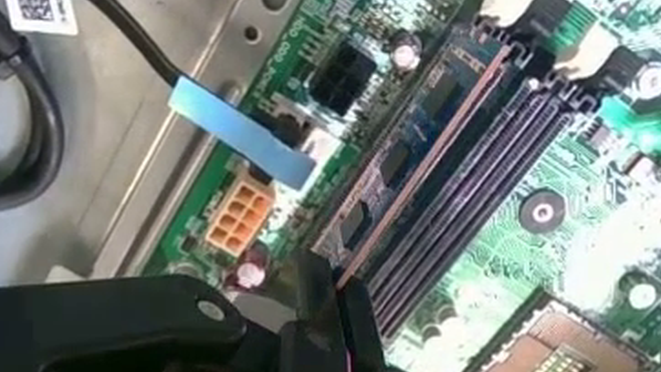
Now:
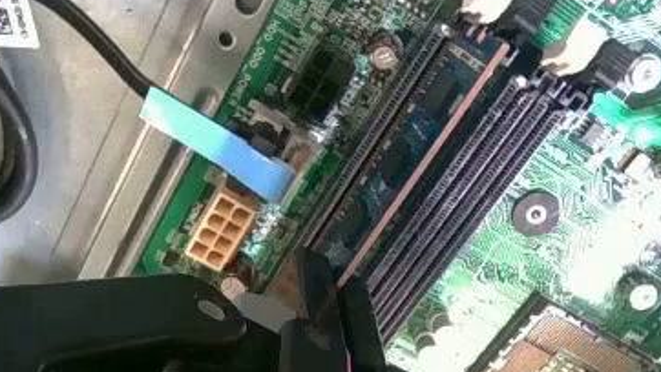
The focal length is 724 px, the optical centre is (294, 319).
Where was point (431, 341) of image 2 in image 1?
[437, 332]
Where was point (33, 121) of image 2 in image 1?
[61, 106]
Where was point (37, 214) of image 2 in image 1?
[61, 196]
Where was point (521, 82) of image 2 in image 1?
[533, 85]
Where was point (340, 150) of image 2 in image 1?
[357, 144]
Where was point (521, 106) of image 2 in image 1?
[532, 107]
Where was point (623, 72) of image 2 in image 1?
[631, 78]
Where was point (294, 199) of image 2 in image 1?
[311, 190]
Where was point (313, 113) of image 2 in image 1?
[334, 108]
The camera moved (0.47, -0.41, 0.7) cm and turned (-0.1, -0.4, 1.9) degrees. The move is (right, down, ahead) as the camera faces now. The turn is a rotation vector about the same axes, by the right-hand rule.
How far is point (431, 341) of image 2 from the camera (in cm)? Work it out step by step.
In image 1: (437, 332)
Lens distortion: small
Without the rotation = (437, 332) rotated by (0.1, 0.4, -1.9) degrees = (443, 326)
Shift in y = 326 − 341 = -15 px
Pixels from centre = 326 − 319 = 7 px
Depth = (focal length × move down − pixels from centre × move ahead) ÷ shift = (724 × (-0.41) − 7 × 0.7) ÷ (-15) = (-296.84 − 4.9) ÷ (-15) = -301.74 ÷ (-15) = 20.1 cm
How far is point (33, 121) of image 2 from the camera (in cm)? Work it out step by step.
In image 1: (61, 106)
Lens distortion: small
Without the rotation = (61, 106) rotated by (0.1, 0.4, -1.9) degrees = (60, 113)
Shift in x = 60 − 33 = 27 px
Pixels from centre = 60 − 294 = -234 px
Depth = (focal length × move right − pixels from centre × move ahead) ÷ shift = (724 × 0.47 − (-234) × 0.7) ÷ 27 = (340.28 − (-163.8)) ÷ 27 = 504.08 ÷ 27 = 18.7 cm
